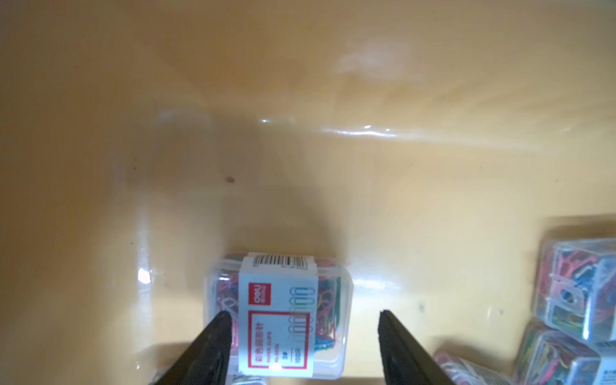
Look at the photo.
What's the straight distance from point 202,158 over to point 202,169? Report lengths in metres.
That's roughly 0.006m.
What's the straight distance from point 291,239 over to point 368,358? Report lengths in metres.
That's roughly 0.090m.
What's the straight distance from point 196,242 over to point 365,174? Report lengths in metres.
That's roughly 0.099m.
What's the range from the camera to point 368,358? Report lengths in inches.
I'd say 5.4in.
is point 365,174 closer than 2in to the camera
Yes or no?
No
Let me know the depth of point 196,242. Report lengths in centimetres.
It's about 11.8cm away.
